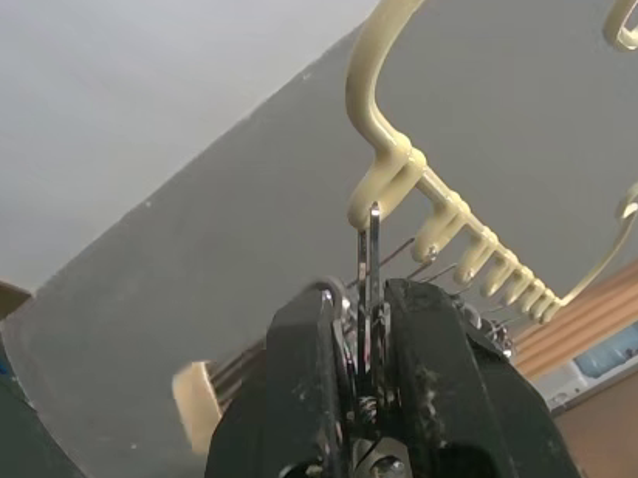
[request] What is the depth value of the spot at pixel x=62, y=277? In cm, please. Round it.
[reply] I'd say 111 centimetres.
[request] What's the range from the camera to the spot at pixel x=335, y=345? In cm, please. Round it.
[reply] Depth: 9 centimetres.
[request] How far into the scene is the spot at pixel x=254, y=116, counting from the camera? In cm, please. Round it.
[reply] The depth is 100 centimetres.
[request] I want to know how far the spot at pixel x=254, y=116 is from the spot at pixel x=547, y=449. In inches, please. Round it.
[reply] 38 inches
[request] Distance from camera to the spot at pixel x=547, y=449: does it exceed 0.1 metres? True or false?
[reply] False
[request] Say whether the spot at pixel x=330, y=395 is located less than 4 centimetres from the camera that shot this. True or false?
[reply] False
